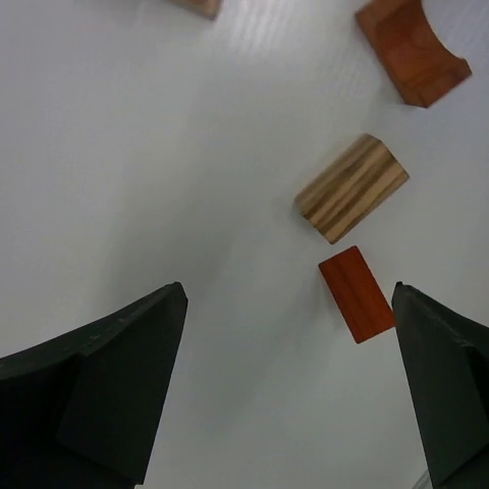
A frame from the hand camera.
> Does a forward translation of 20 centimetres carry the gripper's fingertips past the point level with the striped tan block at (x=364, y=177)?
Yes
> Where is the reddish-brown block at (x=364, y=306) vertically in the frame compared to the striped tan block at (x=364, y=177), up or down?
down
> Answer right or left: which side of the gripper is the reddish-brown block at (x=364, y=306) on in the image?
right
